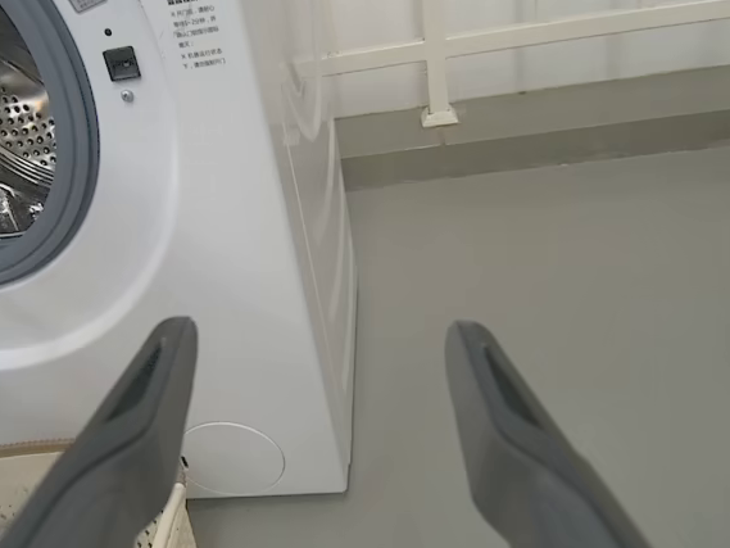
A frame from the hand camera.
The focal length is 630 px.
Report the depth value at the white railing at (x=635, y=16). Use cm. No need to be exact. From the lens, the white railing at (x=635, y=16) is about 115 centimeters away.
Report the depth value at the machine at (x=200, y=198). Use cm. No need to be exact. From the lens, the machine at (x=200, y=198) is about 44 centimeters away.
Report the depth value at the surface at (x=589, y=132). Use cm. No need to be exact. From the lens, the surface at (x=589, y=132) is about 117 centimeters away.
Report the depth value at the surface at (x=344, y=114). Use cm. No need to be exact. From the lens, the surface at (x=344, y=114) is about 129 centimeters away.
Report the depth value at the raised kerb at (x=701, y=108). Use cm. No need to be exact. From the lens, the raised kerb at (x=701, y=108) is about 116 centimeters away.
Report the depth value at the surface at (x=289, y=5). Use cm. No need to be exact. From the lens, the surface at (x=289, y=5) is about 52 centimeters away.
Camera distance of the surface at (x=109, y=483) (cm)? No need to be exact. The photo places the surface at (x=109, y=483) at a depth of 7 centimeters.
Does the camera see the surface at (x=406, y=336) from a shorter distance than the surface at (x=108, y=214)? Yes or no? no
